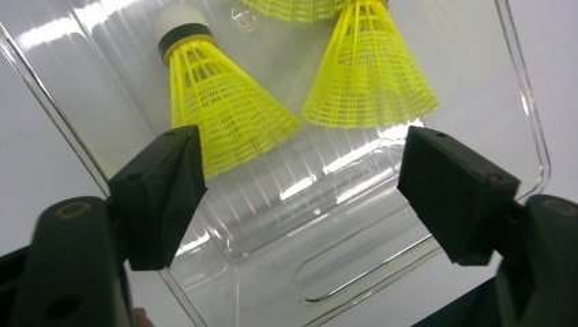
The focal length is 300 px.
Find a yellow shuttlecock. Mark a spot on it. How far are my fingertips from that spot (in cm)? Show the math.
Where the fingertips would meet: pixel (302, 150), depth ≈ 10.8 cm
Yellow shuttlecock: pixel (221, 102), depth ≈ 13.5 cm
Forward = object depth − fingertip depth = 13.5 − 10.8 = 2.7 cm
Right of the fingertips ≈ -3.6 cm
Down from the fingertips ≈ -2.3 cm
Distance = √(forward² + right² + down²) = √(2.7² + (-3.6)² + (-2.3)²) = 5.1 cm
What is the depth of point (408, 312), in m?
0.223
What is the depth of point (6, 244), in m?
0.159
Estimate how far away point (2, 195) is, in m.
0.154
